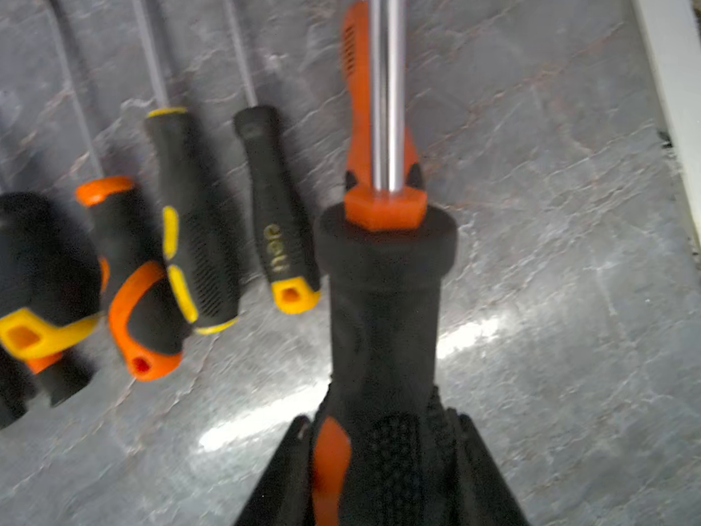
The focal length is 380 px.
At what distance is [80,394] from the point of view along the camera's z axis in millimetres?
203

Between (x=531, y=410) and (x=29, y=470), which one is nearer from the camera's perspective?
(x=531, y=410)

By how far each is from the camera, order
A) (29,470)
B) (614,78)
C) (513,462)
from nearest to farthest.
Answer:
(614,78) < (513,462) < (29,470)

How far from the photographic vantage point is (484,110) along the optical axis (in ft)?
0.481

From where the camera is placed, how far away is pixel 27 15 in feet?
0.509

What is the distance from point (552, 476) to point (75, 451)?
0.781ft

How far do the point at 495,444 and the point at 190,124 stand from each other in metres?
0.190

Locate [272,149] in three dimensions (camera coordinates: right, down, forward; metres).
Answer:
(-0.029, -0.041, 0.145)

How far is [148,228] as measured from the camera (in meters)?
0.175

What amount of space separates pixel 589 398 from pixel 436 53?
15.8 centimetres

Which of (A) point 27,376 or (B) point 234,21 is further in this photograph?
(A) point 27,376

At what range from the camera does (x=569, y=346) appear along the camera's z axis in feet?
0.560

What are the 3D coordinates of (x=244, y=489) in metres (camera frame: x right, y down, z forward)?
(-0.052, 0.106, 0.209)

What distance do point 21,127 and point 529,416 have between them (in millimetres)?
255

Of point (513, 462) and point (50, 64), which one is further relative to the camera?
point (513, 462)

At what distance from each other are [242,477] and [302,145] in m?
0.156

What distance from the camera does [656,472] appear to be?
0.184m

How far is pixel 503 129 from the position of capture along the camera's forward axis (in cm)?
14.8

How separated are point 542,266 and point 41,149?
221 mm

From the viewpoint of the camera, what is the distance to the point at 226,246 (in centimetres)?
15.8

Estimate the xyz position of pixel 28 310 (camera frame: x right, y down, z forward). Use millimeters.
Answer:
(-121, 16, 155)

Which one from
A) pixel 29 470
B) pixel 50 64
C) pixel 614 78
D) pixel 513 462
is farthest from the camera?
pixel 29 470

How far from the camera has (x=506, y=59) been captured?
14.1 cm
